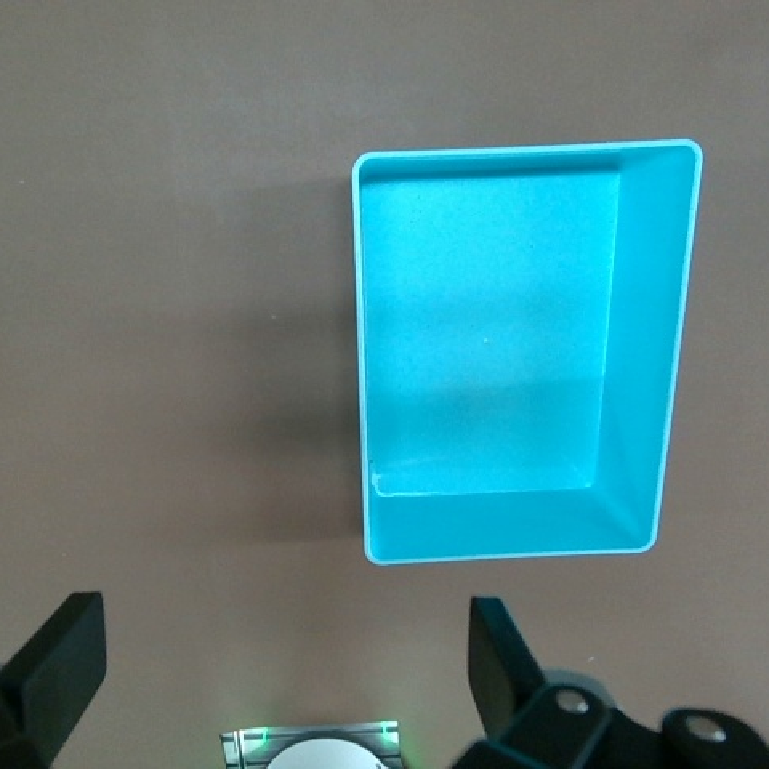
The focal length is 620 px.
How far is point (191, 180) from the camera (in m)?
0.518
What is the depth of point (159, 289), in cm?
54.4
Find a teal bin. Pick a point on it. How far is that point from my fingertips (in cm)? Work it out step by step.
Where the fingertips would meet: at (293, 612), depth: about 16.4 cm
Teal bin: at (524, 271), depth: about 54.0 cm
Ahead = object depth - fingertip depth = 54.0 - 16.4 = 37.6 cm
Right of the fingertips: about 17.7 cm
Down from the fingertips: about -16.1 cm
Distance = sqrt(ahead^2 + right^2 + down^2) = sqrt(37.6^2 + 17.7^2 + (-16.1)^2) = 44.6 cm
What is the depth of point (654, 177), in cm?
47.0
